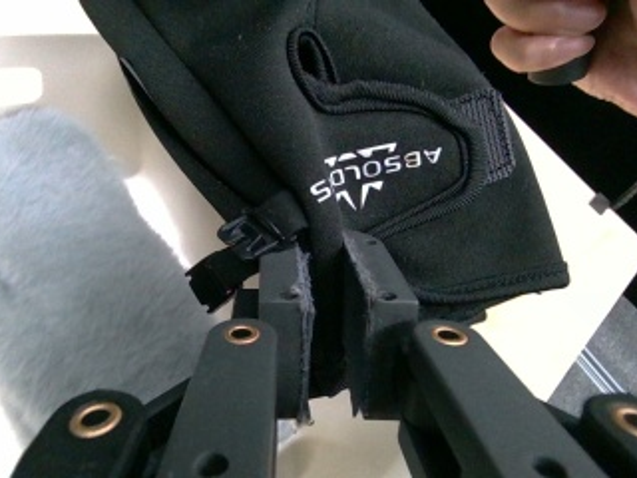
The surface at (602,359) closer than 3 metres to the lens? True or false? True.
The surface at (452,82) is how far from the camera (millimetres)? 130 millimetres, roughly.
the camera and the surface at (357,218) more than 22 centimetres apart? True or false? False.
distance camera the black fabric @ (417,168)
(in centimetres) The camera is 11.9 centimetres from the black fabric @ (417,168).
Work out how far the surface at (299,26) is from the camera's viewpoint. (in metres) About 0.106 metres from the camera.
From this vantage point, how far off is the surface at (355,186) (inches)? 4.3 inches or so.
